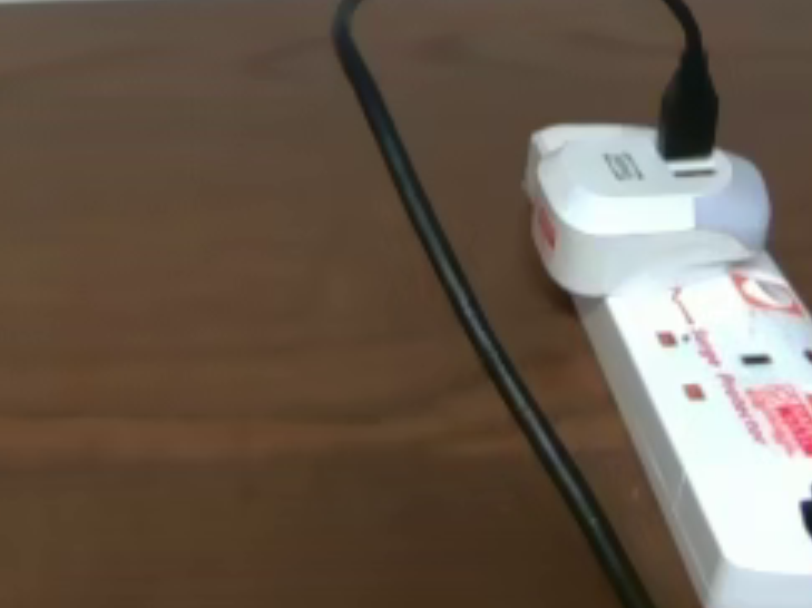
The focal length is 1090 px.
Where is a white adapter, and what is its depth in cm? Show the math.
Location: (746, 405)
Edges: (619, 409), (811, 321)
Apparent size = sqrt((811 - 619)**2 + (409 - 321)**2) = 211 px
Real size ~ 6.2 cm
Depth = focal length * real size / apparent size = 1090 * 6.2 / 211 = 32.0 cm
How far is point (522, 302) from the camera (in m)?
0.370
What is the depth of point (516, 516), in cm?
29.3
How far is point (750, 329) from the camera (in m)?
0.316
